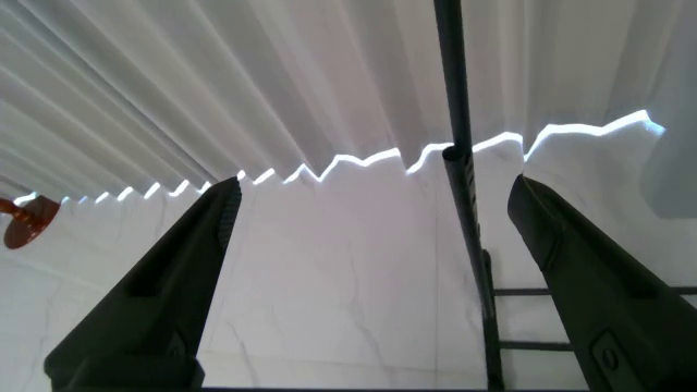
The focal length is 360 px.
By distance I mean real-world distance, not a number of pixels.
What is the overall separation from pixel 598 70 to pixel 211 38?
112.6 cm

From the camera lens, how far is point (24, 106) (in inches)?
55.52

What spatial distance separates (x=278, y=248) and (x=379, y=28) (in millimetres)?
855

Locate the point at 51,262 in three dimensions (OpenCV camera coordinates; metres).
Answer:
(-1.528, 0.340, 1.844)

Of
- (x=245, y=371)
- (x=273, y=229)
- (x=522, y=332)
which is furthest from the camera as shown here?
(x=273, y=229)

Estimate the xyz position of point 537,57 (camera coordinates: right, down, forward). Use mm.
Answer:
(545, -398, 995)

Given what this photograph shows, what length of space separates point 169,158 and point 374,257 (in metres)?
1.02

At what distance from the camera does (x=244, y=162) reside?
154.2 cm

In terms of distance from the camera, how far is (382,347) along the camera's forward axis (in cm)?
104.8

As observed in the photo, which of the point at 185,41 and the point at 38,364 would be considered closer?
the point at 185,41

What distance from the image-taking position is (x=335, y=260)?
126.3 centimetres

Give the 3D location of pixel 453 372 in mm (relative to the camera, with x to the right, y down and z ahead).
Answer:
(293, 471, 951)

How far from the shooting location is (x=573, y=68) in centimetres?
102.0

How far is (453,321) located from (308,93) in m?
0.87

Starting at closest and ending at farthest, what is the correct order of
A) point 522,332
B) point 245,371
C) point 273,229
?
point 522,332, point 245,371, point 273,229

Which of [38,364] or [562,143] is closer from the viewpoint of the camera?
[562,143]

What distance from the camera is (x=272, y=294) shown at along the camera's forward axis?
1.28m

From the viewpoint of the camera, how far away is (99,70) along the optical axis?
3.894 ft

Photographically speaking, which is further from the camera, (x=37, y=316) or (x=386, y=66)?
(x=37, y=316)

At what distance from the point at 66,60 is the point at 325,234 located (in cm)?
104.7

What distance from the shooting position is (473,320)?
3.284ft

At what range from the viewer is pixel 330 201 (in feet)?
4.64

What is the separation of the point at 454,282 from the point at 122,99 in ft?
4.35
